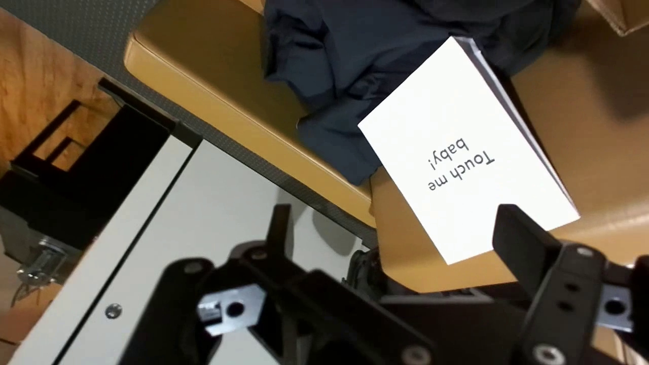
distance camera the point at (547, 125)
=> 53.3 cm.
I want to know how far the point at (258, 113) is from the camera.
=> 75.6 cm.
Is the point at (277, 51) farther from the camera than the point at (551, 20), or is it the other way around?
=> The point at (277, 51).
Estimate depth: the point at (253, 189).
=> 238.0 cm.
Is the point at (602, 288) nearer the camera than the point at (326, 228) is? (Y/N)
=> Y.
